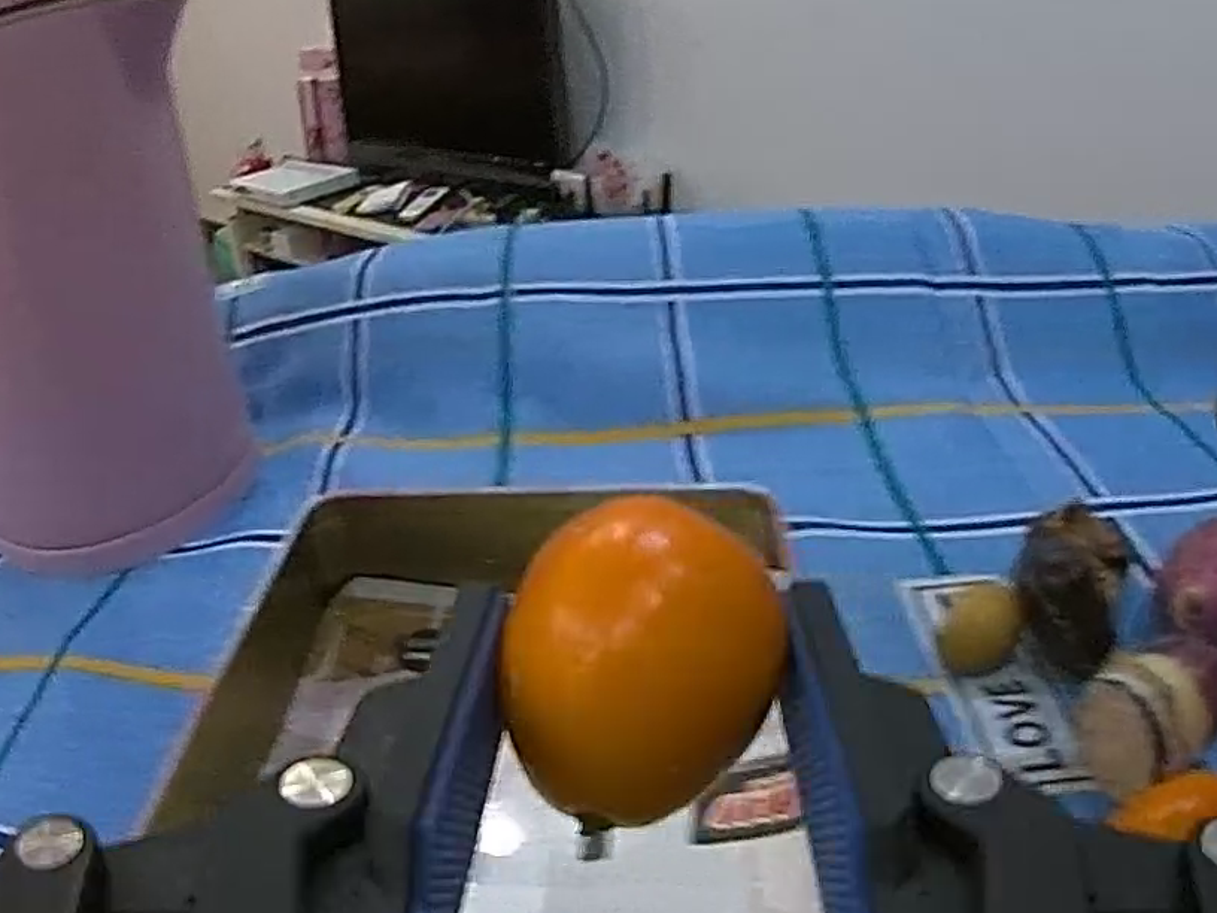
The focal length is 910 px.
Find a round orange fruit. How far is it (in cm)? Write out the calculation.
Location: (648, 622)
Opposite edges: (513, 602), (759, 725)
Apparent span = sqrt((759 - 513)**2 + (725 - 602)**2) = 275 px
True span ~ 3.2 cm
Depth = focal length * true span / apparent span = 910 * 3.2 / 275 = 10.6 cm
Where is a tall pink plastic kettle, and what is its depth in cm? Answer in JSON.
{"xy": [35, 279], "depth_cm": 27.4}
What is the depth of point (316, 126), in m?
2.366
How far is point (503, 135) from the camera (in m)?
1.903
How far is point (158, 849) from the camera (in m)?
0.069
